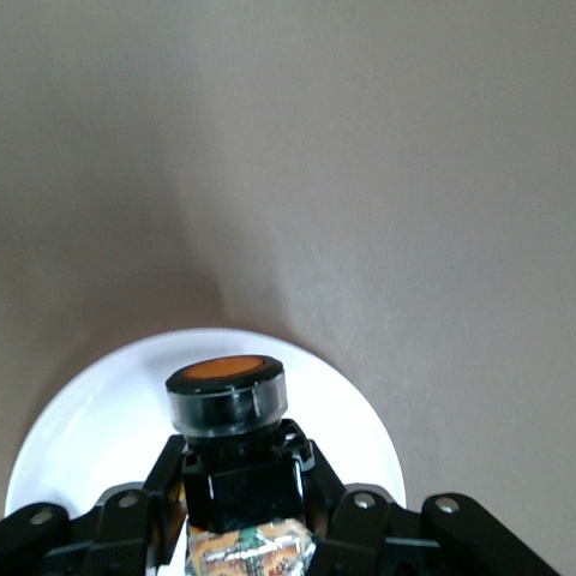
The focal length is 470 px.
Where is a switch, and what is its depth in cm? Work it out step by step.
Pixel: (227, 405)
Endpoints: (182, 473), (302, 461)
Size in pixels = √((302 − 182)² + (473 − 461)²) = 121 px
Actual size ≈ 3.4 cm
Distance = focal length × actual size ÷ size in pixels = 470 × 3.4 ÷ 121 = 13.2 cm
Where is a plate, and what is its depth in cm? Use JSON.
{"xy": [94, 432], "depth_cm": 22.0}
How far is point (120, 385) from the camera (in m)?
0.22
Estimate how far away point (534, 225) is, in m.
0.24
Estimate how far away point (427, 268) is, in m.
0.23
